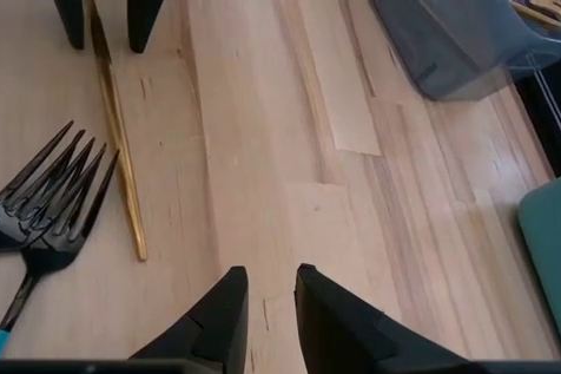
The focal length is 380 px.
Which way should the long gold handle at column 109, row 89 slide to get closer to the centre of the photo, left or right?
Right.
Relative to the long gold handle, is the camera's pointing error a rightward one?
Yes.
